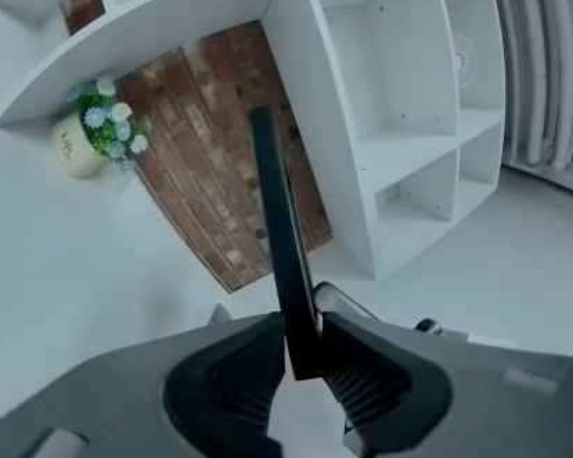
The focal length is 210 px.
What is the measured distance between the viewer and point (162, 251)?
0.551 meters

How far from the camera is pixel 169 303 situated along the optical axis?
1.642 feet

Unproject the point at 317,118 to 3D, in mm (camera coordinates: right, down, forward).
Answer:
(61, -228, 392)

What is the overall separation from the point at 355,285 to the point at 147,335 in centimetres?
52.2

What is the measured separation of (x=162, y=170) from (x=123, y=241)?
0.712 feet

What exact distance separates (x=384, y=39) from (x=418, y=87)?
0.179 m

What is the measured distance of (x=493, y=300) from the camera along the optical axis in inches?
23.18

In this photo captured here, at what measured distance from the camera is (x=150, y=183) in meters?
0.536

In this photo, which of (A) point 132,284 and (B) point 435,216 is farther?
(B) point 435,216

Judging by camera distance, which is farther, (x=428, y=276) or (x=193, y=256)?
(x=428, y=276)

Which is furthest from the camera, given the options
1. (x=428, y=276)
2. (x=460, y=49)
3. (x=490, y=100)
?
(x=428, y=276)

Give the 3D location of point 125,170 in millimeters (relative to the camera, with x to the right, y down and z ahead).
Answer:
(-337, -114, 373)

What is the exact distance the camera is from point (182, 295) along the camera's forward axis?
56.3cm

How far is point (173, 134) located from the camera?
496mm

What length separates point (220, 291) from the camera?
680 mm

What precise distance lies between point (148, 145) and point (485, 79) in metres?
1.058

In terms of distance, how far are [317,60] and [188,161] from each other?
0.426 metres

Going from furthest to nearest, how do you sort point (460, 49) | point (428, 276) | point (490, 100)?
point (428, 276), point (490, 100), point (460, 49)

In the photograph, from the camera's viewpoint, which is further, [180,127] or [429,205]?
[429,205]

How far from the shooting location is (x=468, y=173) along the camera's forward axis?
66.9 cm

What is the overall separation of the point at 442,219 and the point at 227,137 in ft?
2.356

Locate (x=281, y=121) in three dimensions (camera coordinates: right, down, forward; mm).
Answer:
(-18, -312, 559)

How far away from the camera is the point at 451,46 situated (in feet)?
0.897
